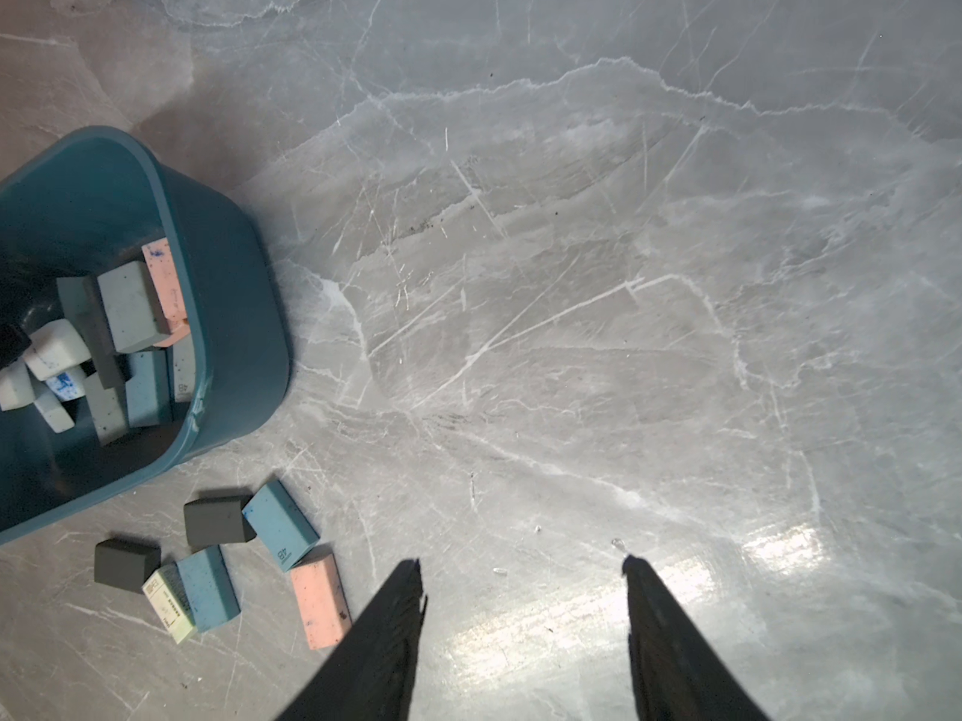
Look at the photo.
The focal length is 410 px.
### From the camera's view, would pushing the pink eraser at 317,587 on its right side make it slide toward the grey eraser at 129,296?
Yes.

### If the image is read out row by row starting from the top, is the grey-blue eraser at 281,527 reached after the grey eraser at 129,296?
Yes.

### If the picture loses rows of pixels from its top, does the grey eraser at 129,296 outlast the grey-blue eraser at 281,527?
No.

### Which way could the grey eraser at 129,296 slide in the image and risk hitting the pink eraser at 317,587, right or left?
Right.

